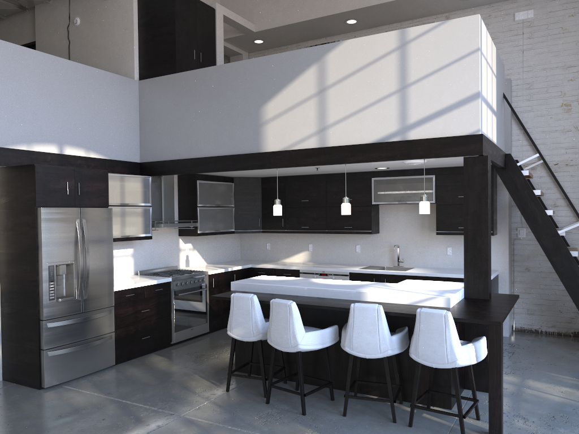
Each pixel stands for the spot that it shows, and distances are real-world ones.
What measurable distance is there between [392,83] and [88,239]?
3.52 metres

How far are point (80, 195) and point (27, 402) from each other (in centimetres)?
204

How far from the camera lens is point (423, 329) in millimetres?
3817

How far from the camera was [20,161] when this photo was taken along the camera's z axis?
5.29 metres

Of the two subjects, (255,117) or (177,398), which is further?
(255,117)

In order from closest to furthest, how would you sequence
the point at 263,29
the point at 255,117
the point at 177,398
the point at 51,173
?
the point at 177,398, the point at 51,173, the point at 255,117, the point at 263,29

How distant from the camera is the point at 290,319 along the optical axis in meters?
4.22

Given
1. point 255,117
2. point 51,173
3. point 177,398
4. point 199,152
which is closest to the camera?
point 177,398

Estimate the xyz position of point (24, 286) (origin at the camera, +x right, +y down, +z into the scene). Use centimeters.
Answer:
(-261, 61, 493)

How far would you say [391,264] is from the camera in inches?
294

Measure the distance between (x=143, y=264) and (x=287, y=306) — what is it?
329 centimetres

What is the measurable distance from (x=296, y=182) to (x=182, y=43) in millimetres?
2617

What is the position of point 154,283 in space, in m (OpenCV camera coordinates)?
(-1.64, 0.71, 6.10)

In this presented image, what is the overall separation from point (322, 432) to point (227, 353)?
2429 mm

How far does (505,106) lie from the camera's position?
6874 millimetres

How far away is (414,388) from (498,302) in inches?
46.7

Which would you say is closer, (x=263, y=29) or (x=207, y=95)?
(x=207, y=95)

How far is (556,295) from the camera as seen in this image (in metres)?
6.76

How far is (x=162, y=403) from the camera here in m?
4.47

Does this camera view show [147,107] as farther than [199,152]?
Yes

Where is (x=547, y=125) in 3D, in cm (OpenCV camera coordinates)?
(348, -134, 677)

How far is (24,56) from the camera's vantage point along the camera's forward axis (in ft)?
17.5

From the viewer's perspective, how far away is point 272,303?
434 cm
